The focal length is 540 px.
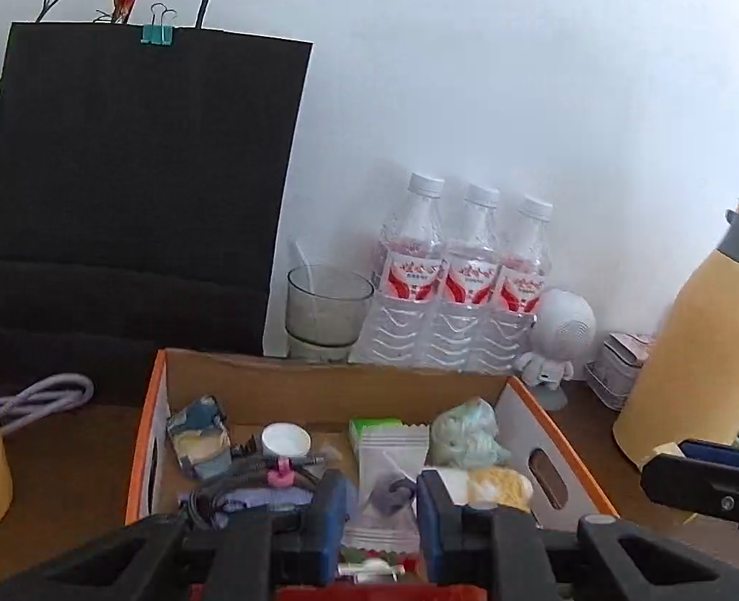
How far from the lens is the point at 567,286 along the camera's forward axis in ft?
2.09

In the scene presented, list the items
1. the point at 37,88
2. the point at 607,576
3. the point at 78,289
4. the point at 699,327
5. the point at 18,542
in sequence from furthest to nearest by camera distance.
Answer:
the point at 699,327 > the point at 78,289 > the point at 37,88 > the point at 18,542 > the point at 607,576

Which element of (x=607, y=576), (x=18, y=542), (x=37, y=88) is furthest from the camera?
(x=37, y=88)

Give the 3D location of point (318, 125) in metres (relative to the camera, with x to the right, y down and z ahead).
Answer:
(-0.050, -0.171, 0.504)

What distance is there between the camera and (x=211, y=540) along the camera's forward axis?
3.46 inches

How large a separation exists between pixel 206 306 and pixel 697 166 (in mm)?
613

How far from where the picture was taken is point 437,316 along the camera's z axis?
55.9 cm

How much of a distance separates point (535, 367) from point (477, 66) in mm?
347

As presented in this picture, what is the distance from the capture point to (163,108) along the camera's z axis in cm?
37.3

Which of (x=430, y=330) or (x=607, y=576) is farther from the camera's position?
(x=430, y=330)

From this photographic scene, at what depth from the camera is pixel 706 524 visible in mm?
452

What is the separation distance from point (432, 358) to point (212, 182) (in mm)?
305

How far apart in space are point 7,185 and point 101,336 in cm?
15.8

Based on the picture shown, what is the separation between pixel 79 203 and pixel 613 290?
615 millimetres

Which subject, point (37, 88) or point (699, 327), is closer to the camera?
point (37, 88)

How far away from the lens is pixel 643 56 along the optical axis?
52.2 cm

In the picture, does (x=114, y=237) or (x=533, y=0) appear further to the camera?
(x=533, y=0)

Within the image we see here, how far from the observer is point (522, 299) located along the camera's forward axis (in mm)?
562

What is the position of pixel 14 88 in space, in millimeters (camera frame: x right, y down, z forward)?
(-279, -174, 334)

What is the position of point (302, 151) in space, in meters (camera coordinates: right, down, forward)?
(-0.066, -0.147, 0.513)

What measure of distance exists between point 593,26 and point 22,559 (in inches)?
27.86

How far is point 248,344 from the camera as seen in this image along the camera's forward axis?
458mm

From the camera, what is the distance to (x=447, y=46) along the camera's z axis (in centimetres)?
49.1
